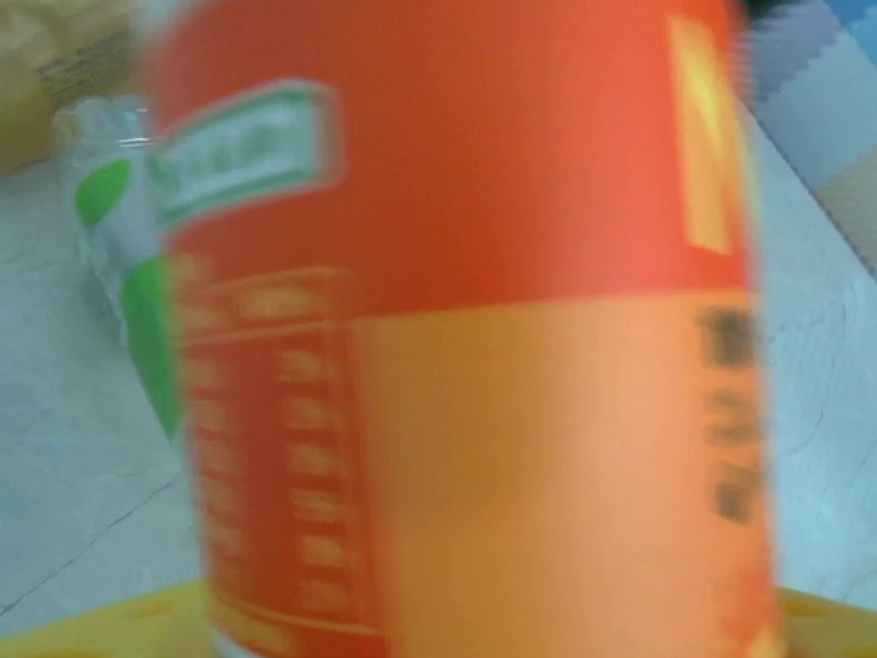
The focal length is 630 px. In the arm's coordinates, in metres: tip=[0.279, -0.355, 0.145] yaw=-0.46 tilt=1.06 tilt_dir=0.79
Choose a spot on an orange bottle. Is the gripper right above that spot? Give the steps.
Orange bottle: pixel (477, 390)
Going straight down, the gripper lands at: (472, 611)
Gap right in the image ~ -0.027 m
Gap up in the image ~ 0.007 m
Image right, in the arm's axes = (cos(yaw), sin(yaw)) = (cos(-0.46), sin(-0.46)) = (0.896, -0.444)
Image up, in the arm's axes = (-sin(yaw), cos(yaw)) = (0.444, 0.896)
Move = gap right * image right + gap up * image up = -0.027 * (0.896, -0.444) + 0.007 * (0.444, 0.896) = (-0.021, 0.018) m
New position = tip + move = (0.279, -0.355) + (-0.021, 0.018) = (0.258, -0.337) m
Length of the move = sqrt((-0.021)**2 + 0.018**2) = 0.028 m
Lined up (within 0.02 m)? 0.028 >= 0.02, so no
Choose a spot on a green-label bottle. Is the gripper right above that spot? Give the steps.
Green-label bottle: pixel (129, 264)
Going straight down, the gripper lands at: (472, 611)
Gap right in the image ~ -0.065 m
Gap up in the image ~ 0.096 m
Image right, in the arm's axes = (cos(yaw), sin(yaw)) = (cos(-0.46), sin(-0.46)) = (0.896, -0.444)
Image up, in the arm's axes = (-sin(yaw), cos(yaw)) = (0.444, 0.896)
Move = gap right * image right + gap up * image up = -0.065 * (0.896, -0.444) + 0.096 * (0.444, 0.896) = (-0.016, 0.115) m
New position = tip + move = (0.279, -0.355) + (-0.016, 0.115) = (0.263, -0.240) m
Length of the move = sqrt((-0.016)**2 + 0.115**2) = 0.116 m
Lined up (within 0.02 m)? 0.116 >= 0.02, so no
